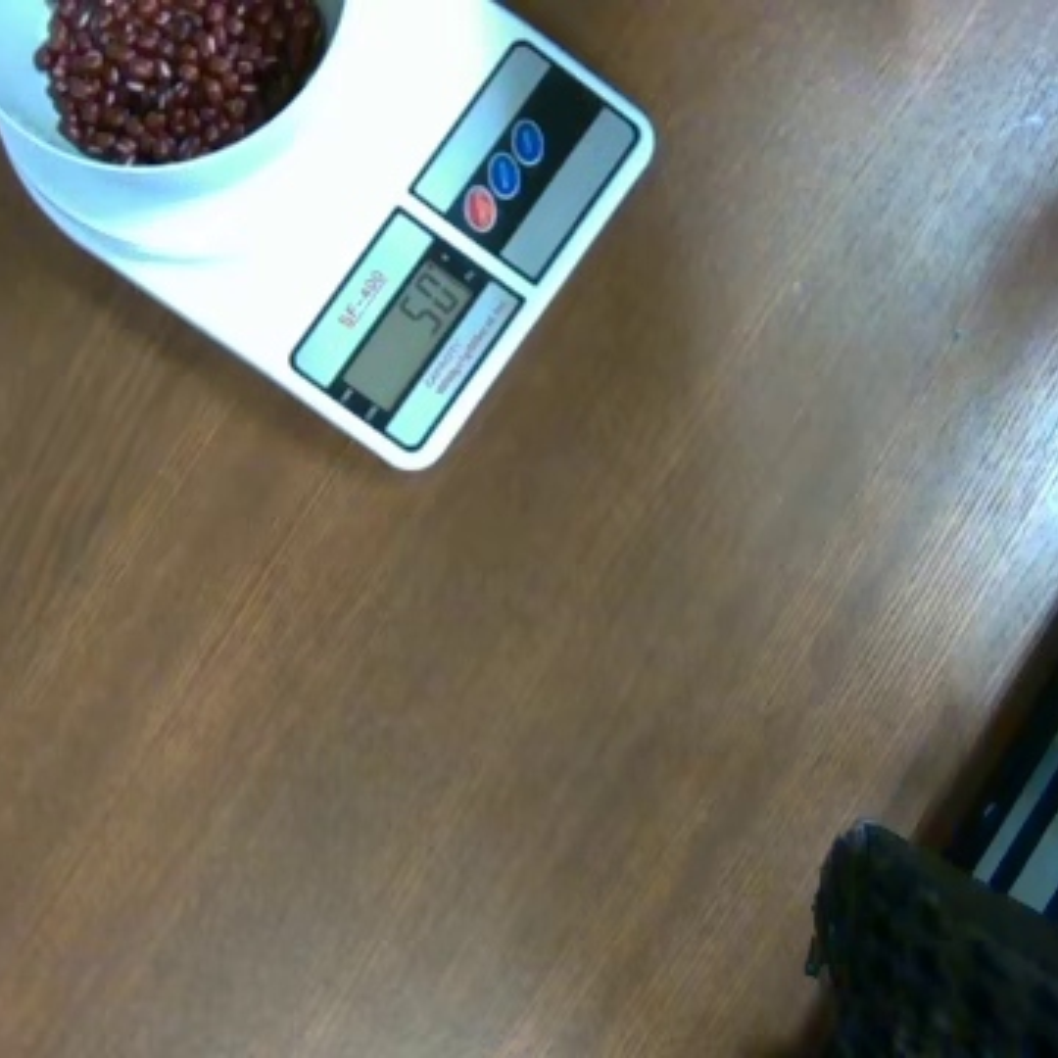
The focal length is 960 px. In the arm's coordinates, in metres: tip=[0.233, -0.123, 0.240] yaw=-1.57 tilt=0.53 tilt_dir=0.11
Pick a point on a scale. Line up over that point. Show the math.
Scale: at (409, 230)
Going straight down, the gripper lands at: (430, 670)
Offset right in the image ≈ -0.007 m
Offset up in the image ≈ 0.154 m
Image right, in the arm's axes = (cos(yaw), sin(yaw)) = (cos(-1.57), sin(-1.57)) = (0.001, -1.000)
Image up, in the arm's axes = (-sin(yaw), cos(yaw)) = (1.000, 0.001)
Move = offset right × image right + offset up × image up = -0.007 × (0.001, -1.000) + 0.154 × (1.000, 0.001) = (0.154, 0.007) m
Target = tip + move = (0.233, -0.123) + (0.154, 0.007) = (0.387, -0.116) m
Length of the move = √(0.154² + 0.007²) = 0.154 m
Lined up before the move (within 0.02 m)? 0.154 ≥ 0.02, so no
